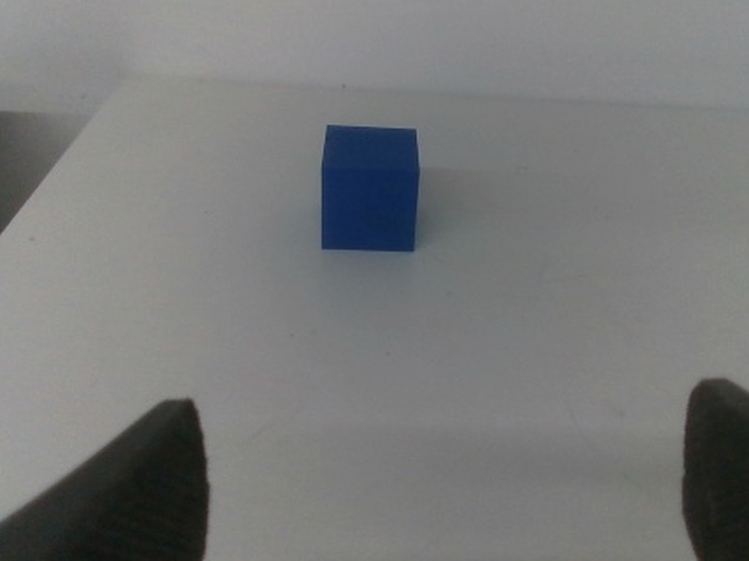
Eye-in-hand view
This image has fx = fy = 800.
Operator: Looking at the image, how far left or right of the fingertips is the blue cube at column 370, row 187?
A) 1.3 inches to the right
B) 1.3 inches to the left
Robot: B
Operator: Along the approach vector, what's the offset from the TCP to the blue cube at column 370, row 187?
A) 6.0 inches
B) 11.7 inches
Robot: B
